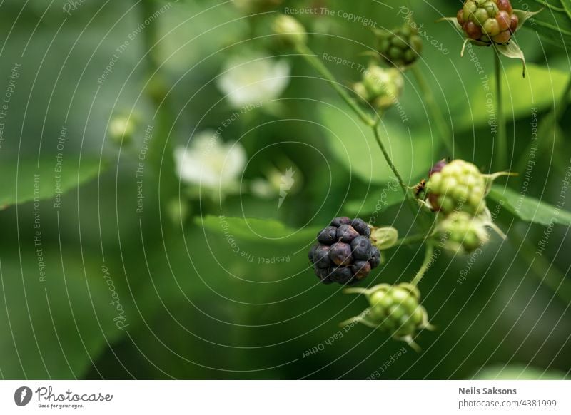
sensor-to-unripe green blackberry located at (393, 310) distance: 20 cm.
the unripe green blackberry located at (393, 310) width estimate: 1 cm.
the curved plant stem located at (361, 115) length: 4 cm.
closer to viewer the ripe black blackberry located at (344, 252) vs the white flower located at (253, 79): The ripe black blackberry.
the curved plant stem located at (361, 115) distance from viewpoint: 22 cm.
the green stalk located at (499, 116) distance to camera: 24 cm.
